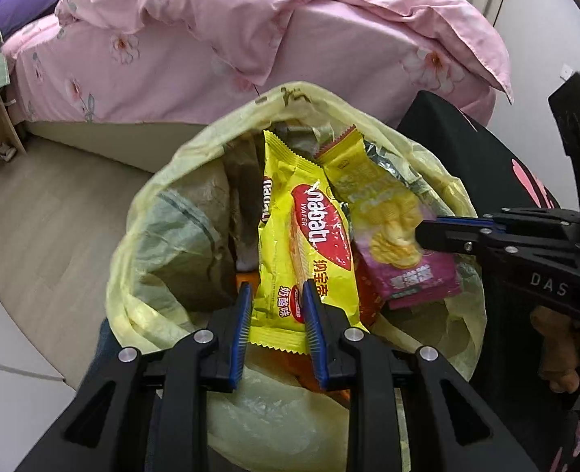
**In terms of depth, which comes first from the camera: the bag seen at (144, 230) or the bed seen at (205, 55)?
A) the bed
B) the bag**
B)

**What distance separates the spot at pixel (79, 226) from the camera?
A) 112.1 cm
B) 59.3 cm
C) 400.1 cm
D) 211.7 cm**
B)

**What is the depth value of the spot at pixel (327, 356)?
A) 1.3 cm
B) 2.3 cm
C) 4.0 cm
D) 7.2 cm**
D)

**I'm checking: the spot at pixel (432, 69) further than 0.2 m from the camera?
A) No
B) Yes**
B)

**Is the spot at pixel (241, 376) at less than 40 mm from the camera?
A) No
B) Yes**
A)

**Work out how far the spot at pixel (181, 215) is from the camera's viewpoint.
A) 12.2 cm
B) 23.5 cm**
A)

